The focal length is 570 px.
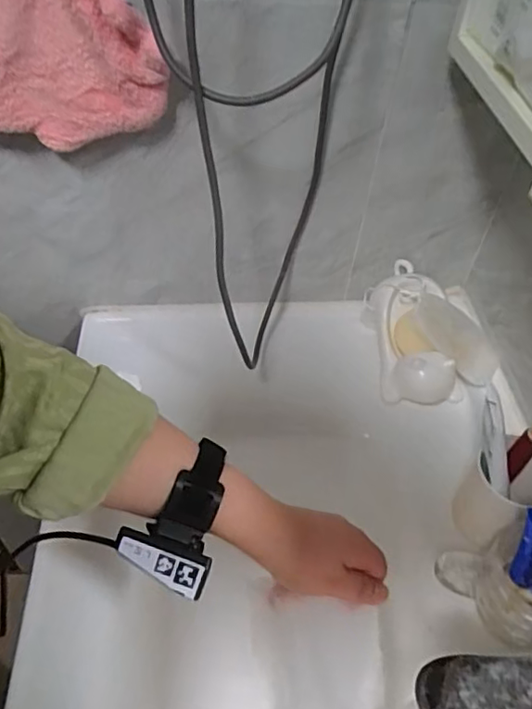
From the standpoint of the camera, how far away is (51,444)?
1.214 ft

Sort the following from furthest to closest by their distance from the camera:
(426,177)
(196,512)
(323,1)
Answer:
(426,177) → (323,1) → (196,512)

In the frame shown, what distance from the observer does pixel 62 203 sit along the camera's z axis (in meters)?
0.588

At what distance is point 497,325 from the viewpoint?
0.650 m

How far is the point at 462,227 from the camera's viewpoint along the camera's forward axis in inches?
26.02

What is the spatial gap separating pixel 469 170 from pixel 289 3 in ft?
0.835

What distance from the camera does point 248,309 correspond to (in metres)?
0.732

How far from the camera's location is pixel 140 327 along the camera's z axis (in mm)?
682

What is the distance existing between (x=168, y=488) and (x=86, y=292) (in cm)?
35.9

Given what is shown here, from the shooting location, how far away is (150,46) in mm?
440

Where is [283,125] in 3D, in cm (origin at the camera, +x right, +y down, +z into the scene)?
(1.5, -21.2, 52.8)

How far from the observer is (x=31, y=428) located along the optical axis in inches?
14.44

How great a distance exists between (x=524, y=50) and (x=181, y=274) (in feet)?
1.362

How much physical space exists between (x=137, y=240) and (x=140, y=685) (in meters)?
0.447

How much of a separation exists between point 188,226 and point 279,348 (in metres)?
0.187

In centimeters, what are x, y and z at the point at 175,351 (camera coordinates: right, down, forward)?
(-10.7, -0.3, 67.0)

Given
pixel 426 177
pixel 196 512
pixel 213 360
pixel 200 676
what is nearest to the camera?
pixel 196 512

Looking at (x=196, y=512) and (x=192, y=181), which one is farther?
(x=192, y=181)

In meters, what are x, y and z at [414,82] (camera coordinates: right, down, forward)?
(0.136, -0.249, 0.523)

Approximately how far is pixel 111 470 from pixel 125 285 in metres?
0.350

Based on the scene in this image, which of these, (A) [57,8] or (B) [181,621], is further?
(B) [181,621]

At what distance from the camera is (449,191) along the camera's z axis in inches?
24.45

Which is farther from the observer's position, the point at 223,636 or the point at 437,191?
the point at 437,191
